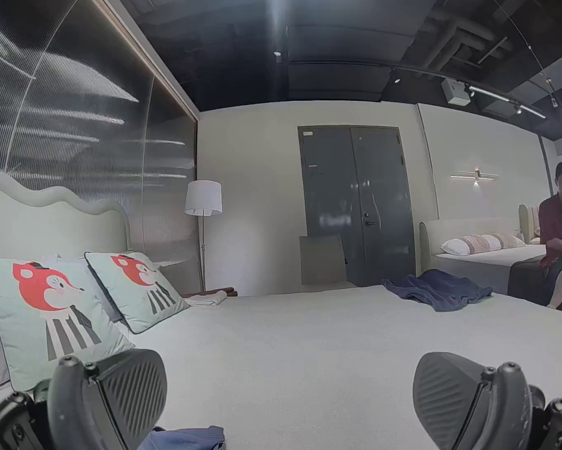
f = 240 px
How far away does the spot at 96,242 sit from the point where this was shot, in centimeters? 105.3 cm.
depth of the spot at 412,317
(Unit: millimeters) 661 mm.
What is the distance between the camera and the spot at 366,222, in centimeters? 287.0 cm.
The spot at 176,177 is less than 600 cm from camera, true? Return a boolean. True
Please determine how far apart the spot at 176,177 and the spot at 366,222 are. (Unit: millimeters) 2323 mm.
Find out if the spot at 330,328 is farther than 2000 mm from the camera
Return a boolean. False
